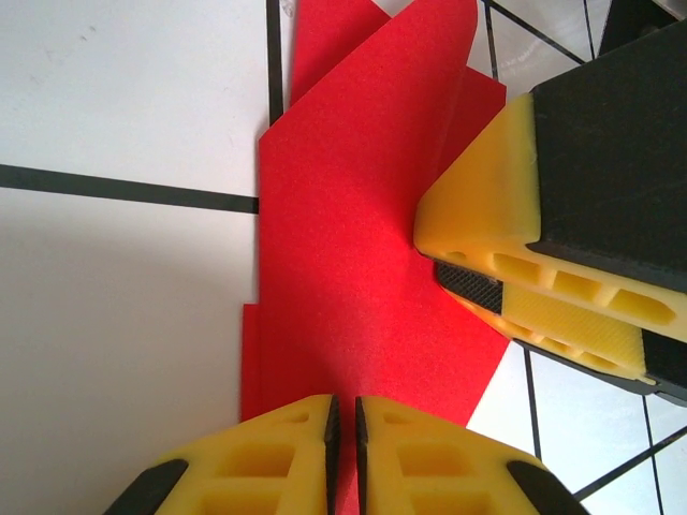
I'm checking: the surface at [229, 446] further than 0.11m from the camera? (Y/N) N
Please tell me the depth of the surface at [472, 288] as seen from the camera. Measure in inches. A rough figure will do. approx. 5in
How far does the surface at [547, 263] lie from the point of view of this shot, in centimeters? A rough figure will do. approx. 8cm
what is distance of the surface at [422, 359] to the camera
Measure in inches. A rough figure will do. approx. 5in
